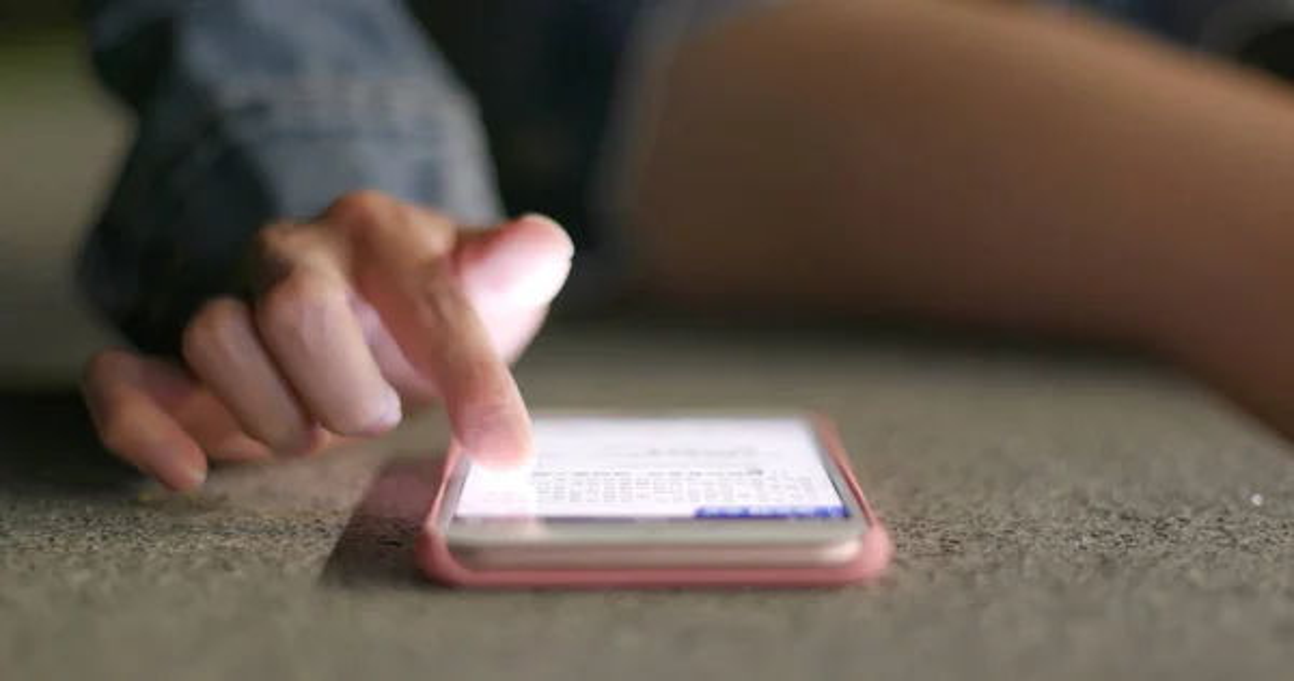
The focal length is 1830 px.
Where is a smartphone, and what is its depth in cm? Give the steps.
Position in the image: (658, 507)
Opposite edges: (430, 516), (865, 503)
Apparent span = √((865 − 430)² + (516 − 503)²) = 435 px
Real span ≈ 7.2 cm
Distance from the camera = focal length × real span / apparent span = 1830 × 7.2 / 435 = 30.3 cm
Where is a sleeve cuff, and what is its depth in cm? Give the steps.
Position in the image: (268, 182)
Opposite edges: (83, 255), (471, 104)
Apparent span = √((471 − 83)² + (255 − 104)²) = 416 px
Real span ≈ 9.5 cm
Distance from the camera = focal length × real span / apparent span = 1830 × 9.5 / 416 = 41.8 cm
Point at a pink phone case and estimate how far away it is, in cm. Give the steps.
Position in the image: (781, 576)
Opposite edges: (419, 559), (889, 546)
Apparent span = √((889 − 419)² + (559 − 546)²) = 470 px
Real span ≈ 7.5 cm
Distance from the camera = focal length × real span / apparent span = 1830 × 7.5 / 470 = 29.2 cm
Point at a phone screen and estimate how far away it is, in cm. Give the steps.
Position in the image: (661, 473)
Opposite edges: (462, 485), (833, 464)
Apparent span = √((833 − 462)² + (485 − 464)²) = 372 px
Real span ≈ 6.6 cm
Distance from the camera = focal length × real span / apparent span = 1830 × 6.6 / 372 = 32.5 cm
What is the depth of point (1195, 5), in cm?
54.5
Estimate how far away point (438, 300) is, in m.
0.331
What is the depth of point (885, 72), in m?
0.510
